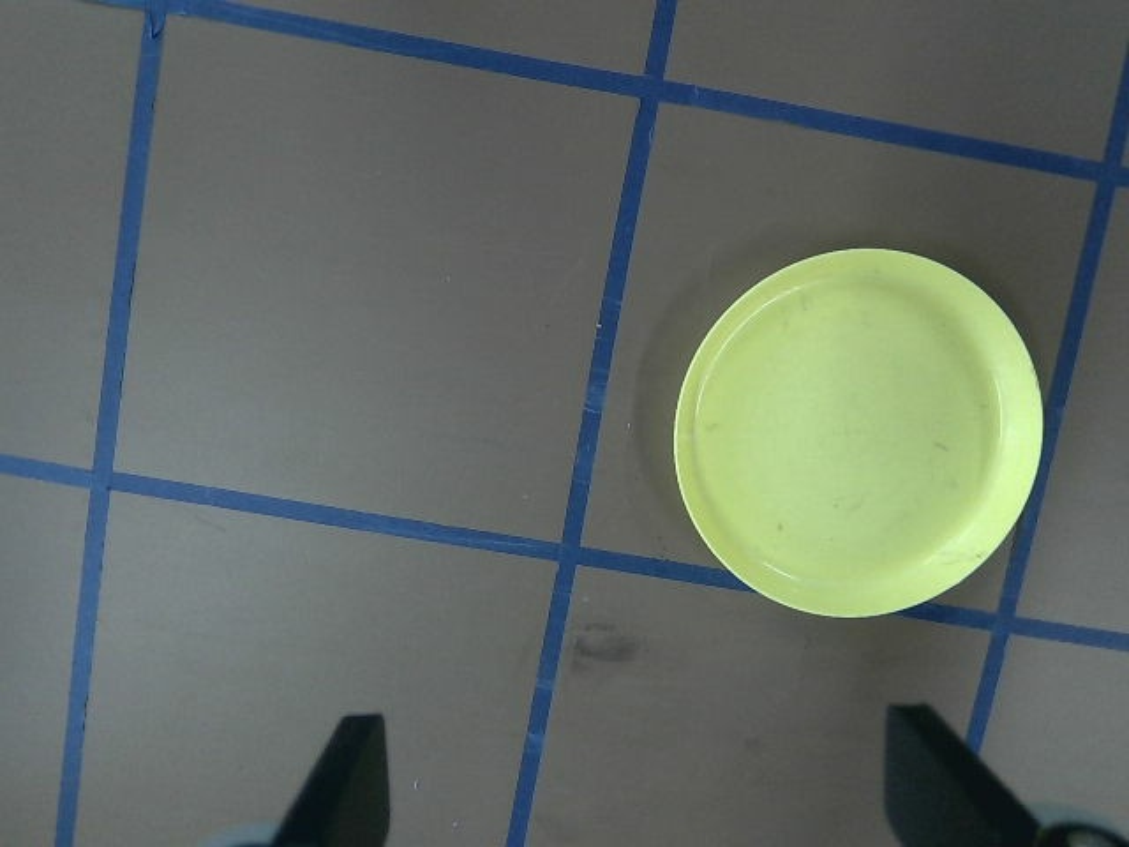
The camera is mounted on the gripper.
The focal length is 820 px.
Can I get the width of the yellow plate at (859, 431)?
182 millimeters
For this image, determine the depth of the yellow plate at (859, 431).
414 millimeters
